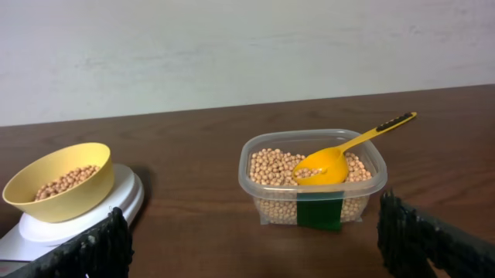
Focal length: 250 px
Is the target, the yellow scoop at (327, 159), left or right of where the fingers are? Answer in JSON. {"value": "right"}
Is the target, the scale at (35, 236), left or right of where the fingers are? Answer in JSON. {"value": "left"}
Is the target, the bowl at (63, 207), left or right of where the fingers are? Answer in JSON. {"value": "left"}
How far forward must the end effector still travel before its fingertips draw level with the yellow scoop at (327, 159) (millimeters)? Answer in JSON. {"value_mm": 196}
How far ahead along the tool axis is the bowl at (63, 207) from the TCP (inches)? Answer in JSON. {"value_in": 5.8}
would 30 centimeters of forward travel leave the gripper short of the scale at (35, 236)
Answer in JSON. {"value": false}
